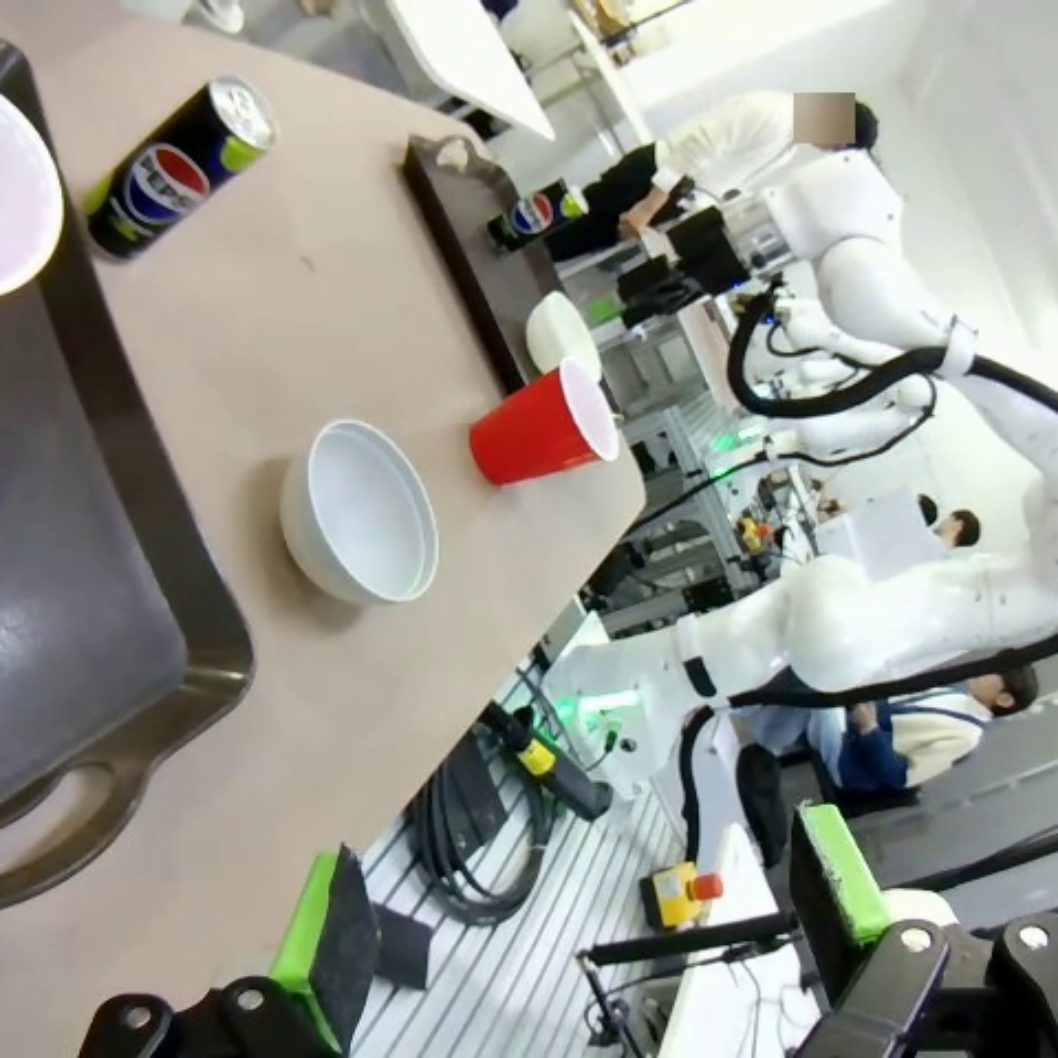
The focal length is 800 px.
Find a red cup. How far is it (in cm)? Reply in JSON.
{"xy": [554, 424], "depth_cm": 64.1}
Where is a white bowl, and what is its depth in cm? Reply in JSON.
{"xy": [358, 516], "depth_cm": 49.7}
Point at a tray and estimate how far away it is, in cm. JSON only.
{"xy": [40, 622], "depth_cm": 28.5}
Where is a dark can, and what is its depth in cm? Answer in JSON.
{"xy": [221, 131], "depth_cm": 33.1}
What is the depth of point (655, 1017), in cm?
87.7
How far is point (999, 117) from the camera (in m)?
3.052
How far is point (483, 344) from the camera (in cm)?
80.2
